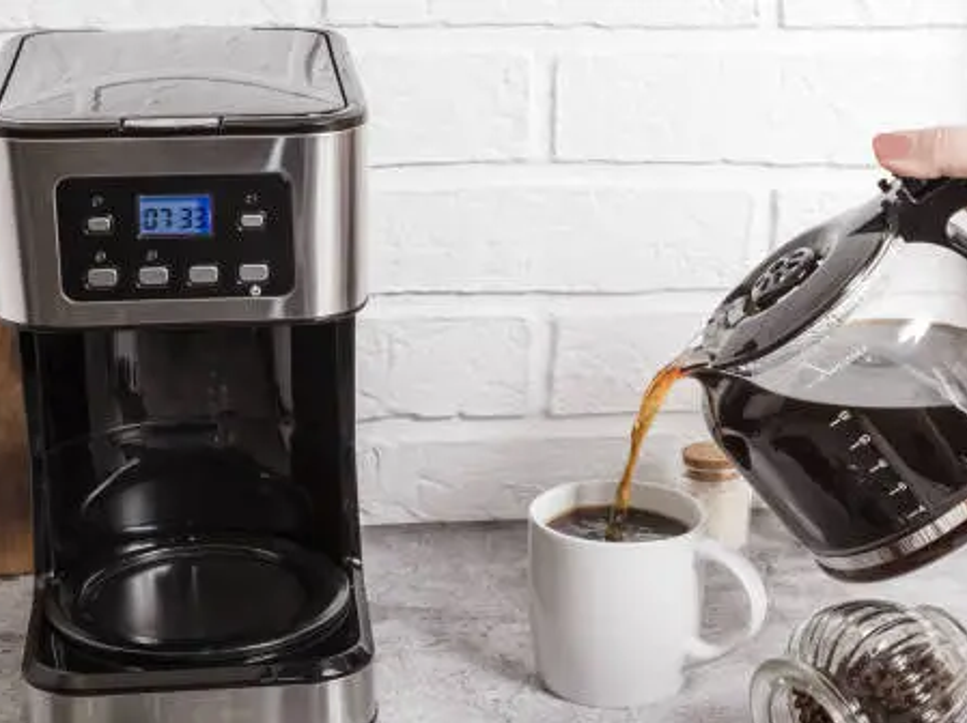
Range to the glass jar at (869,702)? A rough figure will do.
1.4 m
